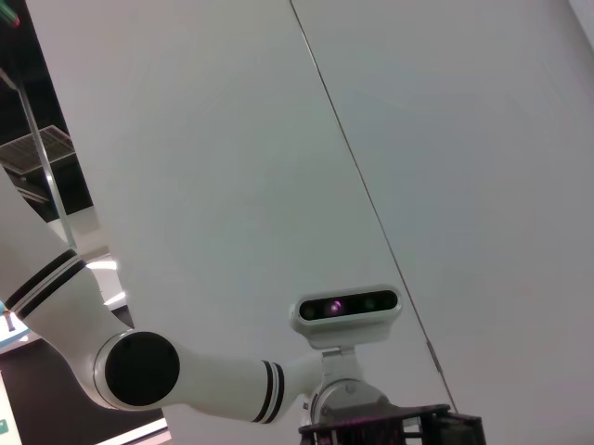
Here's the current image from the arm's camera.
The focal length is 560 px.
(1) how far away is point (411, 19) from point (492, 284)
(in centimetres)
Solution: About 38.8 cm
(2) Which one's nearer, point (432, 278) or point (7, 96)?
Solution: Point (432, 278)
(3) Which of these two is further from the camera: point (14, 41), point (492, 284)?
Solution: Point (14, 41)
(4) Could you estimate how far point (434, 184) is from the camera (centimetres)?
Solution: About 78.9 cm
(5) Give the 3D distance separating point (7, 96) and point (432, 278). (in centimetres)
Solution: About 412.7 cm
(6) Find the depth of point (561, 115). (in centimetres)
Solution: About 78.0 cm
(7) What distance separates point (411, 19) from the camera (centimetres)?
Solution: About 79.9 cm
